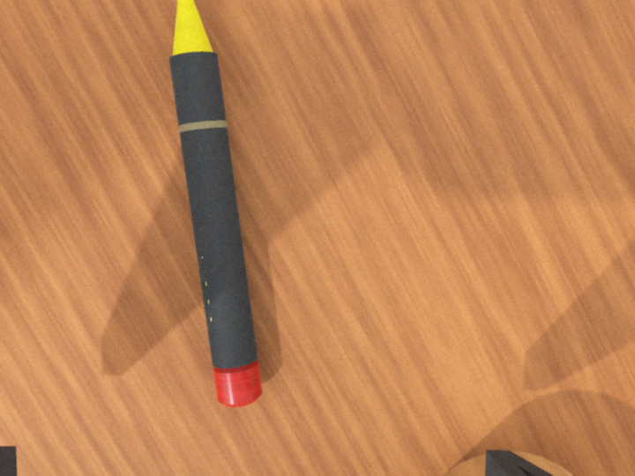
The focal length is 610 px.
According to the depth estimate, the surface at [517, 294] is 13 cm from the camera.
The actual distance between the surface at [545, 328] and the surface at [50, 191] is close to 11 cm.
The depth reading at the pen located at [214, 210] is 12 cm.
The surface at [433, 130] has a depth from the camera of 13 cm.
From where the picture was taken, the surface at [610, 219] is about 13 cm away.
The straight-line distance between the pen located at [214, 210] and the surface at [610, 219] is 8 cm.
